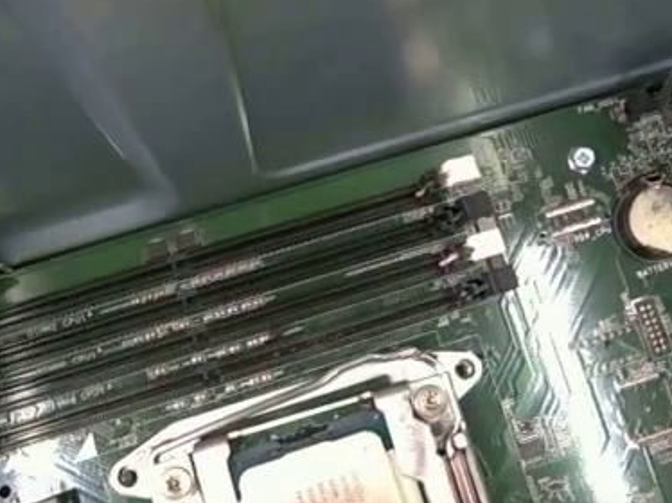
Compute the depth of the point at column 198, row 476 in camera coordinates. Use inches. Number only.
7.1

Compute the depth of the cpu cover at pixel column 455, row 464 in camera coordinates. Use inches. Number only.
7.2

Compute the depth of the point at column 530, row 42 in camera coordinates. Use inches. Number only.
6.3

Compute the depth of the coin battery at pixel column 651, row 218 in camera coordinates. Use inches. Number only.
7.8

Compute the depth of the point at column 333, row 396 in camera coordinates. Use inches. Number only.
7.4

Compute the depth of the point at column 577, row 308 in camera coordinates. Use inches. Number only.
7.8

